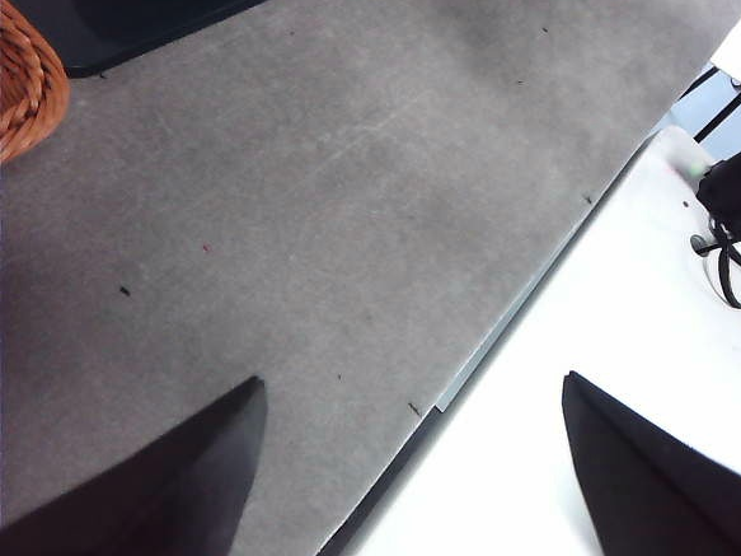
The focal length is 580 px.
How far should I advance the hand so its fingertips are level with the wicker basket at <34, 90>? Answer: 13.2 centimetres.
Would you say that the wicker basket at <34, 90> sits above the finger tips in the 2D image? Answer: Yes.
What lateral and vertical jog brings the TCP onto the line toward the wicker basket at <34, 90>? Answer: Left 15.2 centimetres, then up 5.0 centimetres.
